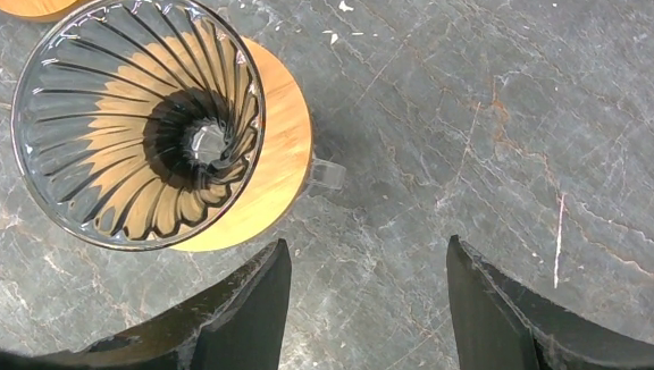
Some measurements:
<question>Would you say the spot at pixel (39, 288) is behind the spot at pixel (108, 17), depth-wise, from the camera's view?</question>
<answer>yep</answer>
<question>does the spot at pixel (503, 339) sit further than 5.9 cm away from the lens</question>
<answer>yep</answer>
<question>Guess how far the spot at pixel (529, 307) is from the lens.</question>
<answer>roughly 8.9 cm</answer>
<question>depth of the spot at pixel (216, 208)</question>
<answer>roughly 21.0 cm</answer>
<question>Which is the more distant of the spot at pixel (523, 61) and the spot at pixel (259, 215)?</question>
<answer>the spot at pixel (523, 61)</answer>
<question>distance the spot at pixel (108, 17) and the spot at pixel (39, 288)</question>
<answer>roughly 23.9 cm</answer>
